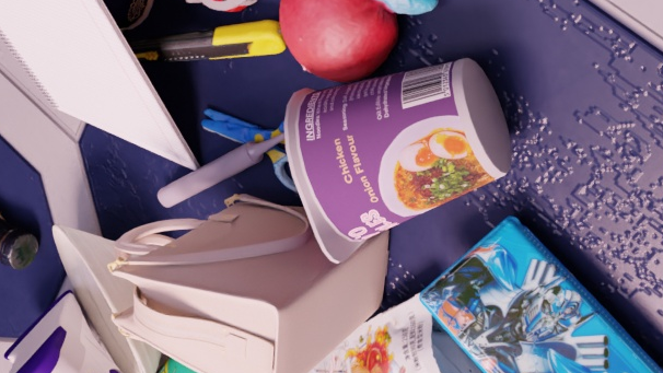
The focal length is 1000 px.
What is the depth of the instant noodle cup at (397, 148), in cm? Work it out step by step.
Edge pixels: (295, 188), (502, 106)
Actual size parallel to the image plane ≈ 15.3 cm
Apparent size = √((502 − 295)² + (188 − 106)²) = 223 px
Distance from the camera = focal length × actual size ÷ apparent size = 1000 × 15.3 ÷ 223 = 68.6 cm
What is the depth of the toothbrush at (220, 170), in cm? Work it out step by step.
Edge pixels: (159, 202), (284, 136)
Actual size parallel to the image plane ≈ 11.7 cm
Apparent size = √((284 − 159)² + (202 − 136)²) = 141 px
Distance from the camera = focal length × actual size ÷ apparent size = 1000 × 11.7 ÷ 141 = 83.0 cm
